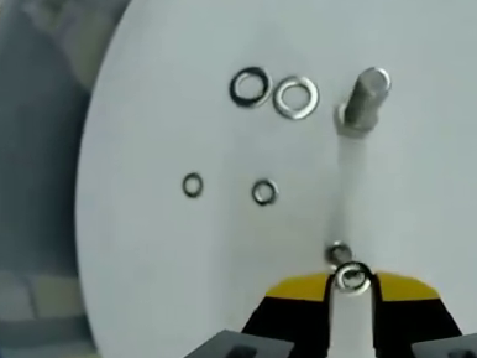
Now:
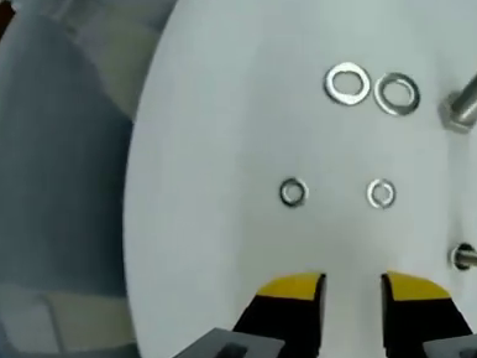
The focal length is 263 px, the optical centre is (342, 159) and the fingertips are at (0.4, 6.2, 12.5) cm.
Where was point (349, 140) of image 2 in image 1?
[243, 142]
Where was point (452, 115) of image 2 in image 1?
[346, 121]
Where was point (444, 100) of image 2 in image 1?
[338, 106]
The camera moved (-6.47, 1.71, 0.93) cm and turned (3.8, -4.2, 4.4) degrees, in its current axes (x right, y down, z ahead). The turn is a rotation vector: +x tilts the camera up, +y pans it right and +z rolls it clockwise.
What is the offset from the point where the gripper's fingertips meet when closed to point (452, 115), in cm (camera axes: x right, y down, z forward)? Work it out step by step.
In image 1: (346, 121)
Lens distortion: too large to triangulate
Depth ≈ 17.9 cm
Right of the camera ≈ 8.1 cm
Down from the camera ≈ -3.2 cm
From the fingertips = (right, down, depth) - fingertips = (8.1, -3.2, 17.9) - (0.4, 6.2, 12.5) = (7.7, -9.4, 5.4) cm
Would closing now pinch that exact spot? no
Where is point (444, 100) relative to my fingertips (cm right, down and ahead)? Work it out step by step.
In image 1: (338, 106)
Lens distortion: too large to triangulate
Depth ≈ 19.3 cm
Right of the camera ≈ 8.0 cm
Down from the camera ≈ -4.6 cm
From the fingertips = (right, down, depth) - fingertips = (8.0, -4.6, 19.3) - (0.4, 6.2, 12.5) = (7.6, -10.8, 6.8) cm
Would closing now pinch that exact spot? no
